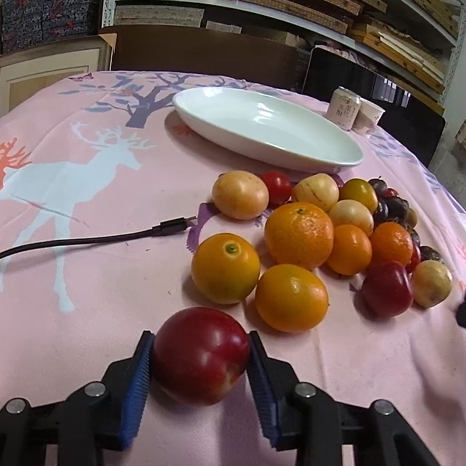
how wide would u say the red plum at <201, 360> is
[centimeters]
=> It measures about 3.7 cm.
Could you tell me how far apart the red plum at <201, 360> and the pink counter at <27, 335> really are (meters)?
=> Estimated: 0.095 m.
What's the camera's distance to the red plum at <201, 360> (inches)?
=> Approximately 3.7 in.
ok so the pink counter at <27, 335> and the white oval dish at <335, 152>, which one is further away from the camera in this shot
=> The white oval dish is deeper.
